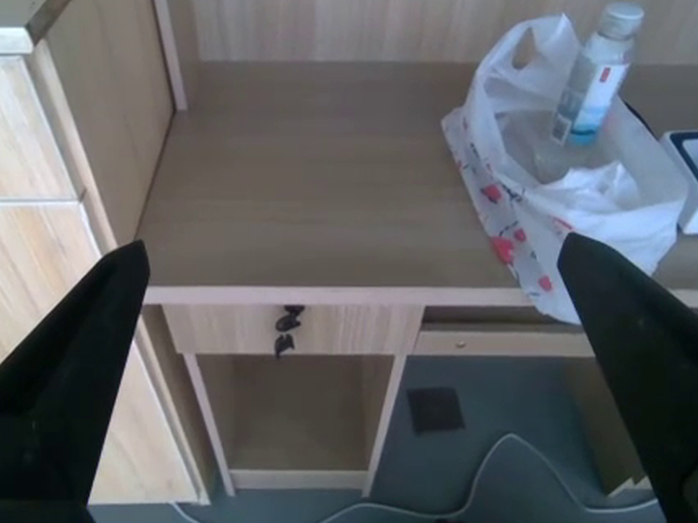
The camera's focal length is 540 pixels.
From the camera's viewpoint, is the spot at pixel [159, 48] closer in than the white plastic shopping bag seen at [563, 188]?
No

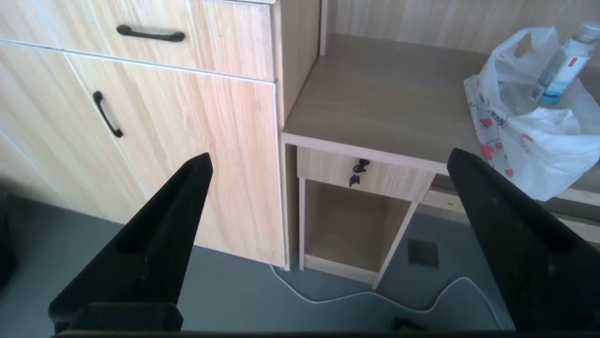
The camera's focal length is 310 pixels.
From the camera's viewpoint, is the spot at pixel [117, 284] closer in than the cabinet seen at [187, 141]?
Yes

